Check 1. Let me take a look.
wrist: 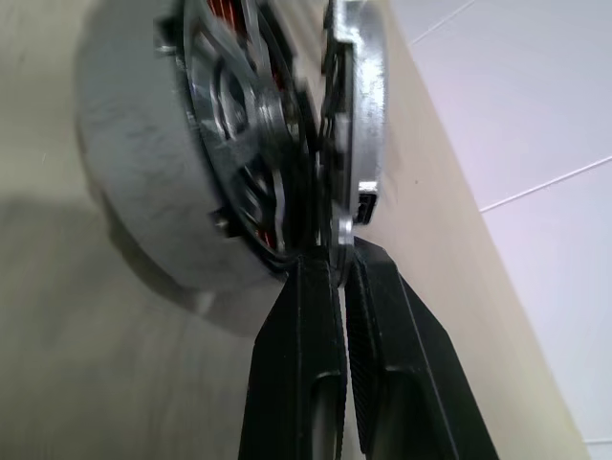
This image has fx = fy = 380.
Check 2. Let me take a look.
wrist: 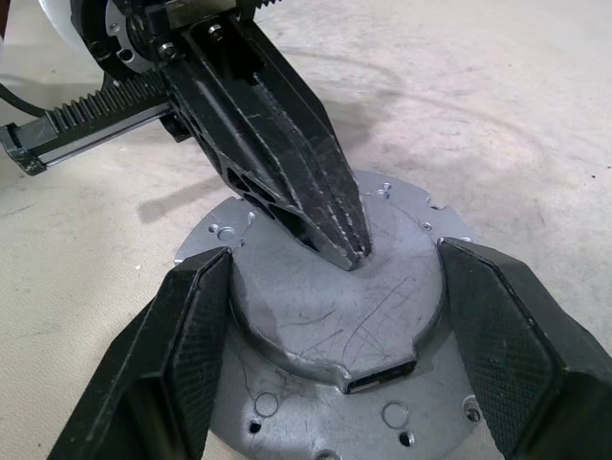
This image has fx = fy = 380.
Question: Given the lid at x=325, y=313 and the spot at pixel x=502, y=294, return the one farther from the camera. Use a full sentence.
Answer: As for the lid at x=325, y=313 and the spot at pixel x=502, y=294, the farther away is the lid at x=325, y=313.

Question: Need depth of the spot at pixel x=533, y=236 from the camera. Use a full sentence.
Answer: The camera is separated from the spot at pixel x=533, y=236 by 5.9 in.

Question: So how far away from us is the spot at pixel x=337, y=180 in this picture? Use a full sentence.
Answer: The distance from the camera to the spot at pixel x=337, y=180 is 3.8 in.

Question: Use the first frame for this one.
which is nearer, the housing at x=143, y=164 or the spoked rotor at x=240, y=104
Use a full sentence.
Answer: Of the housing at x=143, y=164 and the spoked rotor at x=240, y=104, the shallower in depth is the housing.

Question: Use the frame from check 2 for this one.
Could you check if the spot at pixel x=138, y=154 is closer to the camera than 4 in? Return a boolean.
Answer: False

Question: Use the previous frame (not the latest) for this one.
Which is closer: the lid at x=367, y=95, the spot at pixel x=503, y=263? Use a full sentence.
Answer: Measured from the camera, the closer of the lid at x=367, y=95 and the spot at pixel x=503, y=263 is the lid at x=367, y=95.

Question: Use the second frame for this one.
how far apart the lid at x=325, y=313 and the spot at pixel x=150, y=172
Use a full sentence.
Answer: The direct distance between the lid at x=325, y=313 and the spot at pixel x=150, y=172 works out to 5.0 in.

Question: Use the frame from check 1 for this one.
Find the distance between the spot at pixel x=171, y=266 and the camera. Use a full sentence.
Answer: The spot at pixel x=171, y=266 is at a depth of 3.7 in.

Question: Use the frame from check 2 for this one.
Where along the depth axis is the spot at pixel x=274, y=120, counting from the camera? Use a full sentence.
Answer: The distance between the lens and the spot at pixel x=274, y=120 is 3.8 in.

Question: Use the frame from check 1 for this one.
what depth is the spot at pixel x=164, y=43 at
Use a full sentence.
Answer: The depth of the spot at pixel x=164, y=43 is 3.1 in.

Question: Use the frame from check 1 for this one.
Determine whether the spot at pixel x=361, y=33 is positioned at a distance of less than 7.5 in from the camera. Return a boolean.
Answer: True

